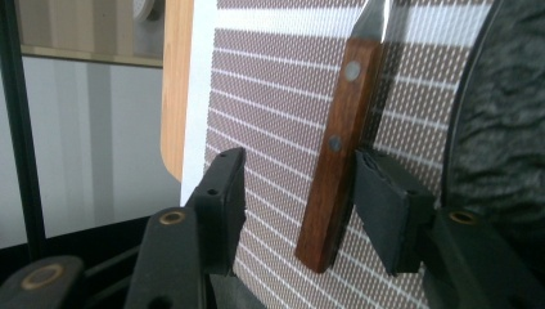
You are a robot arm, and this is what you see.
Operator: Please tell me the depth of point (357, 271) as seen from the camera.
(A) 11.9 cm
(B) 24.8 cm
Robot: (A)
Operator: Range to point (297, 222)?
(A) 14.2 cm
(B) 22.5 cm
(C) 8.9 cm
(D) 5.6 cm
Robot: (A)
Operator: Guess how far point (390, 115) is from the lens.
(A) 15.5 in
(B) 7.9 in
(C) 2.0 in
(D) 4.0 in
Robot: (D)
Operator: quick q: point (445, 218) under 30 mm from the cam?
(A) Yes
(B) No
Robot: (B)
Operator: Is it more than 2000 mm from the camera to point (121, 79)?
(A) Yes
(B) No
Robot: (B)
